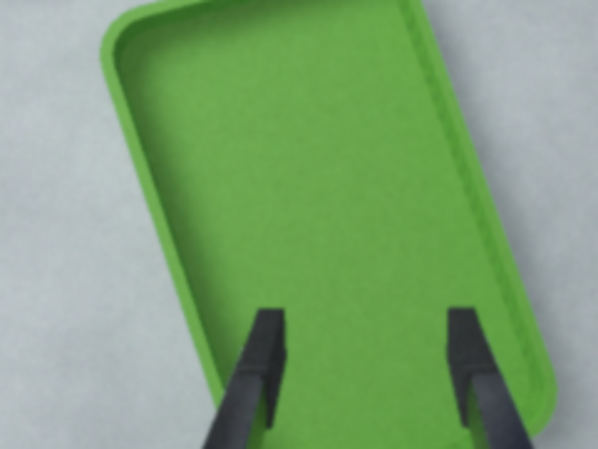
Tell me the distance between the tray near (323, 222) and the spot at (497, 284). (Unit: cm) Format: JSON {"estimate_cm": 8}
Quick one: depth of the tray near (323, 222) (cm)? Format: JSON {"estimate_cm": 26}
Let me check the distance from the spot at (227, 97) to the spot at (6, 182). (Unit: cm) Format: JSON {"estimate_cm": 9}
